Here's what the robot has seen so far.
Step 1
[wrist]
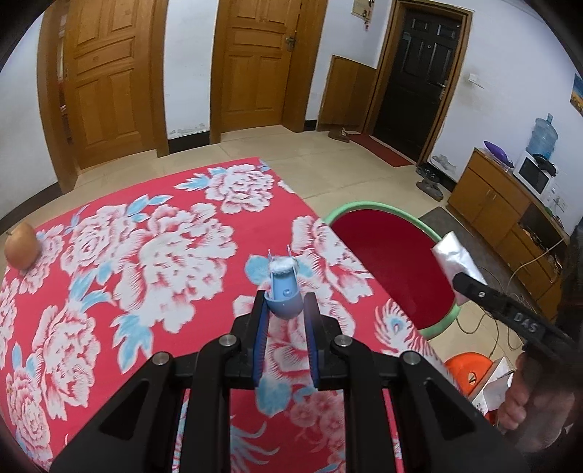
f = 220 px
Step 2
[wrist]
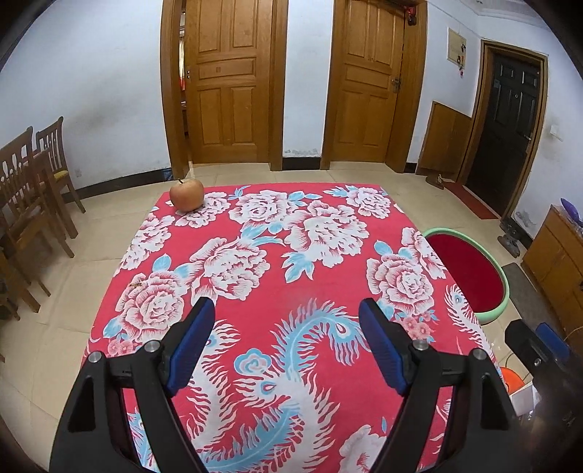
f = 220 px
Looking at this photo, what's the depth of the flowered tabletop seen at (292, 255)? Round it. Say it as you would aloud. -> Thirty-three centimetres
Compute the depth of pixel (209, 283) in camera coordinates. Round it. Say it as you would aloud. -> Twenty-eight centimetres
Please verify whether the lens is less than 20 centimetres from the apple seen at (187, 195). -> No
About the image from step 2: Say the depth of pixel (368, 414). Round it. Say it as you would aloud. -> Sixteen centimetres
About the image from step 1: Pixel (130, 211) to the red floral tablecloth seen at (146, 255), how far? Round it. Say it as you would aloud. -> Ten centimetres
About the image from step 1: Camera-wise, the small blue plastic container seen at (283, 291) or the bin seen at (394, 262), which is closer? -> The small blue plastic container
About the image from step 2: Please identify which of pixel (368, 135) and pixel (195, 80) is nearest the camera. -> Pixel (195, 80)
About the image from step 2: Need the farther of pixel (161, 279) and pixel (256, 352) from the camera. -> Pixel (161, 279)
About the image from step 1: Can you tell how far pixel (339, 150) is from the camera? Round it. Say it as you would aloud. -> One hundred ninety-two centimetres
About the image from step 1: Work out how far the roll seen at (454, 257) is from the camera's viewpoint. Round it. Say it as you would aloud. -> Seventeen centimetres
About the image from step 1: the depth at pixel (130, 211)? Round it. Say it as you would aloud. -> Twenty-six centimetres
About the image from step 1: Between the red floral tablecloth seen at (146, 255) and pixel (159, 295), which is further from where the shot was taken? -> The red floral tablecloth seen at (146, 255)
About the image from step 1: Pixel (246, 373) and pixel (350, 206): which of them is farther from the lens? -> Pixel (350, 206)
